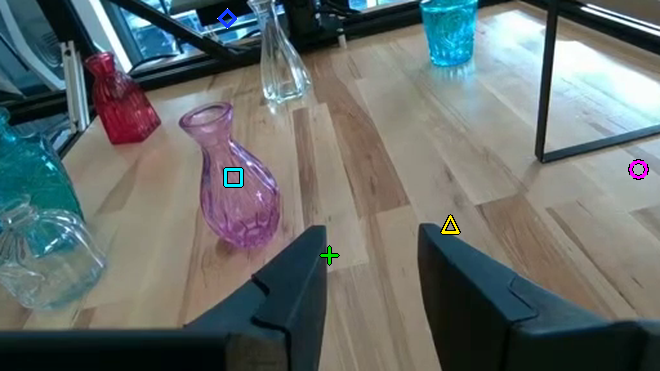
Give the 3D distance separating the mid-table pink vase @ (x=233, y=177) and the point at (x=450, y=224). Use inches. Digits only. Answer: 6.4
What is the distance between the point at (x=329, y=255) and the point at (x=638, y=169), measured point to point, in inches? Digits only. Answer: 9.6
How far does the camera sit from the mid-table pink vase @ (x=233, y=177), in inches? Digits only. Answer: 11.9
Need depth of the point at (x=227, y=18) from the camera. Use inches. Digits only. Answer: 40.3
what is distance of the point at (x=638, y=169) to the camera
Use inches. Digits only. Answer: 12.3
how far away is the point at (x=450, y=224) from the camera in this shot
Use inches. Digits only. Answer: 12.2
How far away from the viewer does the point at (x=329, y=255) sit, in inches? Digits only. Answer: 12.3
